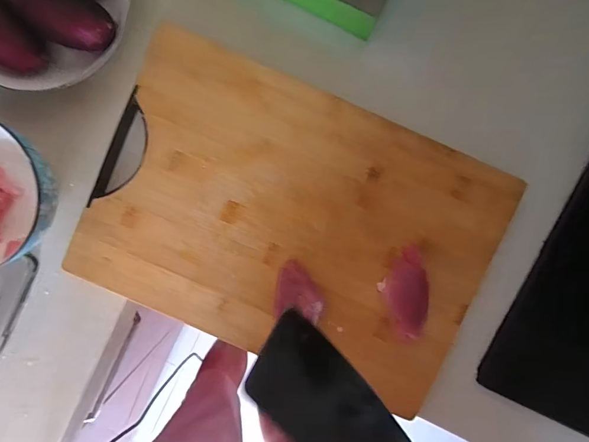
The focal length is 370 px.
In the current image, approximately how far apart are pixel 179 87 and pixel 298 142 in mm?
121

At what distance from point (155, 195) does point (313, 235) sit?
0.514ft

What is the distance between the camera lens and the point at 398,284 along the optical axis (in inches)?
13.71

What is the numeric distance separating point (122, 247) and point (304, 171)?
0.625ft

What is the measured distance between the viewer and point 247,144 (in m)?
0.350

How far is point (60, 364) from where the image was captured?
0.387m

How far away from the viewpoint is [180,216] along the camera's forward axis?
355mm

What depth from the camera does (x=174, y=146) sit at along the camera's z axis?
350mm

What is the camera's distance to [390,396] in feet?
1.240

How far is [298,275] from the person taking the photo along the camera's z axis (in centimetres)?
34.9

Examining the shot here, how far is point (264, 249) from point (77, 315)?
20.6 cm

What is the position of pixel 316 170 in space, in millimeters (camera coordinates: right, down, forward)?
(21, -48, 352)

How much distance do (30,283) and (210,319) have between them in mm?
194

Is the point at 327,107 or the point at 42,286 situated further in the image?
the point at 42,286

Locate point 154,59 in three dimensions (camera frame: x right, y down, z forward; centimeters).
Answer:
(-12.8, -14.8, 33.8)

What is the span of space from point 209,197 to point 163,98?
10.0 centimetres

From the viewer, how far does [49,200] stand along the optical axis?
12.60 inches

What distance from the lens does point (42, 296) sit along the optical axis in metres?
0.378

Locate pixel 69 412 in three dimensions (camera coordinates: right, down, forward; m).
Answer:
(-0.239, 0.204, 0.391)

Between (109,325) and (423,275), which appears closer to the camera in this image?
(423,275)
